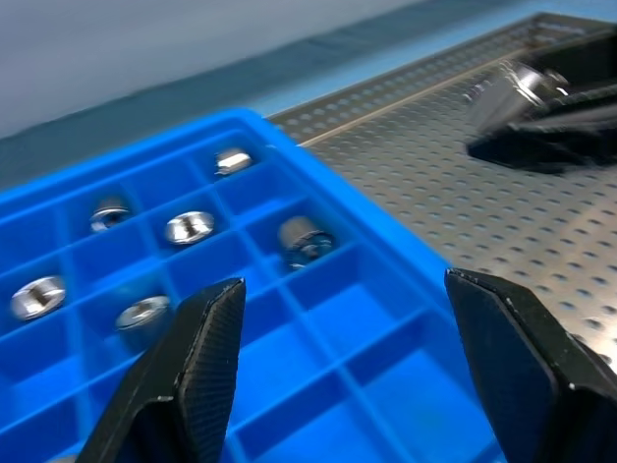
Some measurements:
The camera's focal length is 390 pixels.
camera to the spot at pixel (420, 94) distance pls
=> 47.2 cm
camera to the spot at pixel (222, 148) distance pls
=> 30.7 cm
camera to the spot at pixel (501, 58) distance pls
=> 51.5 cm
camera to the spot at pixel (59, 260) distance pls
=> 23.1 cm
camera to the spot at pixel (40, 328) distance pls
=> 20.2 cm
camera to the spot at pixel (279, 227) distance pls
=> 25.3 cm
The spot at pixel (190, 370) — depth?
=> 6.6 cm
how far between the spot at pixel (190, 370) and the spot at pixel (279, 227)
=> 19.0 cm
